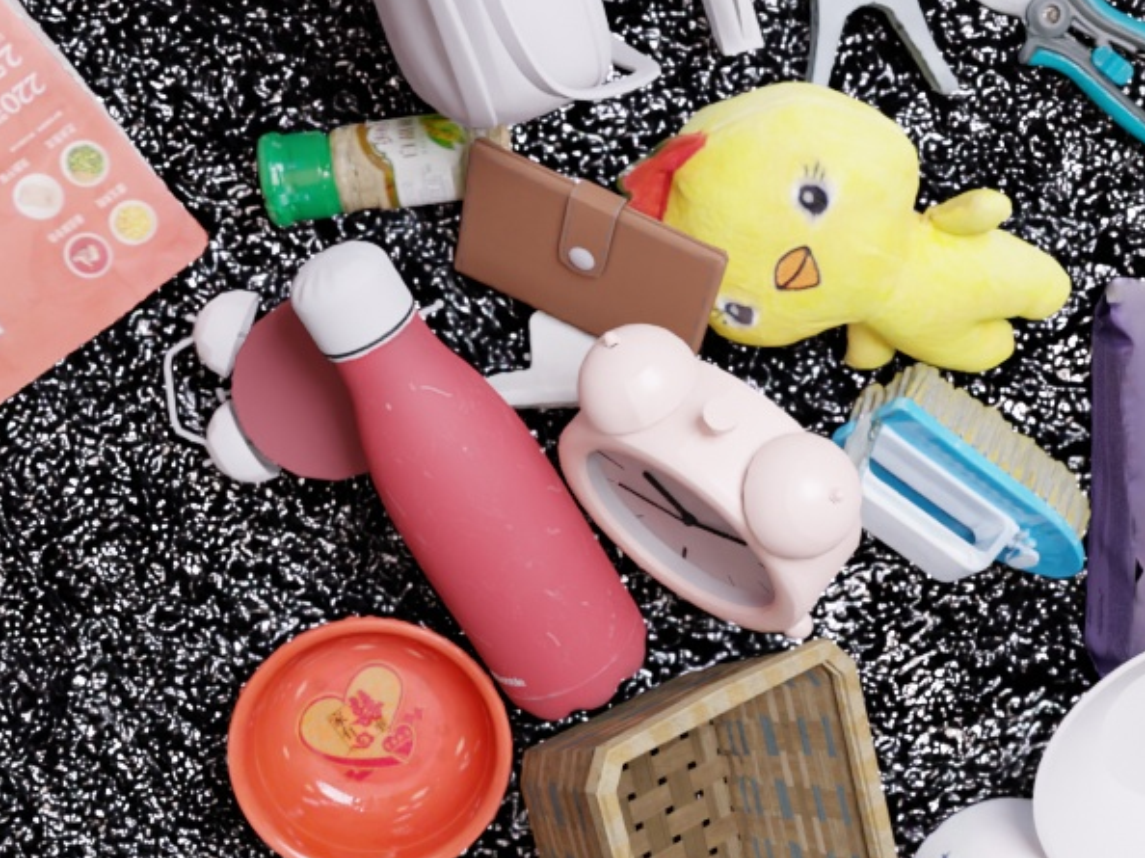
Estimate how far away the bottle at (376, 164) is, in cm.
78.9
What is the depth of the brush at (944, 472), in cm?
82.8
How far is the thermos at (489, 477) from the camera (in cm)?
77.3
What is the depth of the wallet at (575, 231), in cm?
77.9
